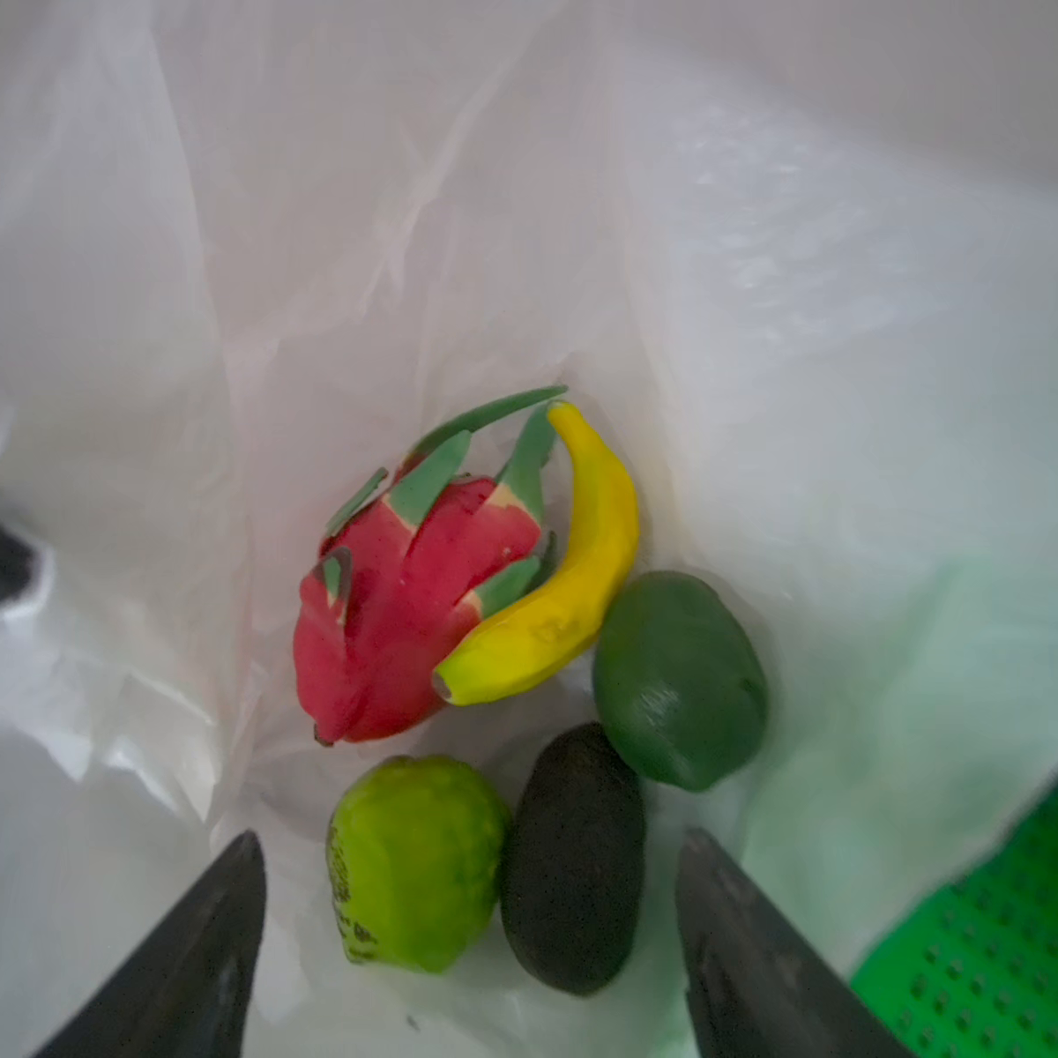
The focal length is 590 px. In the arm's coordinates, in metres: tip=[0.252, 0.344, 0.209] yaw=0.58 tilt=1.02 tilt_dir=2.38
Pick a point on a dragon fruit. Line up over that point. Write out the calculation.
Dragon fruit: pixel (398, 623)
Spot straight below the gripper: (611, 878)
Offset right in the picture ≈ -0.070 m
Offset up in the picture ≈ 0.083 m
Picture right, in the arm's axes = (cos(yaw), sin(yaw)) = (cos(0.58), sin(0.58)) = (0.836, 0.548)
Picture up, in the arm's axes = (-sin(yaw), cos(yaw)) = (-0.548, 0.836)
Move = offset right · picture right + offset up · picture up = -0.070 · (0.836, 0.548) + 0.083 · (-0.548, 0.836) = (-0.104, 0.031) m
Target = tip + move = (0.252, 0.344) + (-0.104, 0.031) = (0.148, 0.375) m
Length of the move = √((-0.104)² + 0.031²) = 0.109 m
Lined up before the move (within 0.02 m)? 0.109 ≥ 0.02, so no
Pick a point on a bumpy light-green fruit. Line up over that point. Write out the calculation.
Bumpy light-green fruit: pixel (415, 861)
Spot straight below the gripper: (611, 878)
Offset right in the picture ≈ -0.067 m
Offset up in the picture ≈ 0.004 m
Picture right, in the arm's axes = (cos(yaw), sin(yaw)) = (cos(0.58), sin(0.58)) = (0.836, 0.548)
Picture up, in the arm's axes = (-sin(yaw), cos(yaw)) = (-0.548, 0.836)
Move = offset right · picture right + offset up · picture up = -0.067 · (0.836, 0.548) + 0.004 · (-0.548, 0.836) = (-0.058, -0.033) m
Target = tip + move = (0.252, 0.344) + (-0.058, -0.033) = (0.194, 0.311) m
Length of the move = √((-0.058)² + (-0.033)²) = 0.067 m
Lined up before the move (within 0.02 m)? 0.067 ≥ 0.02, so no
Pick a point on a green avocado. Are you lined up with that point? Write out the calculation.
Green avocado: pixel (675, 681)
Spot straight below the gripper: (611, 878)
Offset right in the picture ≈ 0.033 m
Offset up in the picture ≈ 0.057 m
Picture right, in the arm's axes = (cos(yaw), sin(yaw)) = (cos(0.58), sin(0.58)) = (0.836, 0.548)
Picture up, in the arm's axes = (-sin(yaw), cos(yaw)) = (-0.548, 0.836)
Move = offset right · picture right + offset up · picture up = 0.033 · (0.836, 0.548) + 0.057 · (-0.548, 0.836) = (-0.004, 0.066) m
Target = tip + move = (0.252, 0.344) + (-0.004, 0.066) = (0.248, 0.410) m
Length of the move = √((-0.004)² + 0.066²) = 0.066 m
Lined up (within 0.02 m)? 0.066 ≥ 0.02, so no
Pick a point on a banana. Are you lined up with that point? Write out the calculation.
Banana: pixel (561, 588)
Spot straight below the gripper: (611, 878)
Offset right in the picture ≈ -0.009 m
Offset up in the picture ≈ 0.100 m
Picture right, in the arm's axes = (cos(yaw), sin(yaw)) = (cos(0.58), sin(0.58)) = (0.836, 0.548)
Picture up, in the arm's axes = (-sin(yaw), cos(yaw)) = (-0.548, 0.836)
Move = offset right · picture right + offset up · picture up = -0.009 · (0.836, 0.548) + 0.100 · (-0.548, 0.836) = (-0.062, 0.079) m
Target = tip + move = (0.252, 0.344) + (-0.062, 0.079) = (0.190, 0.423) m
Length of the move = √((-0.062)² + 0.079²) = 0.100 m
Lined up (within 0.02 m)? 0.100 ≥ 0.02, so no
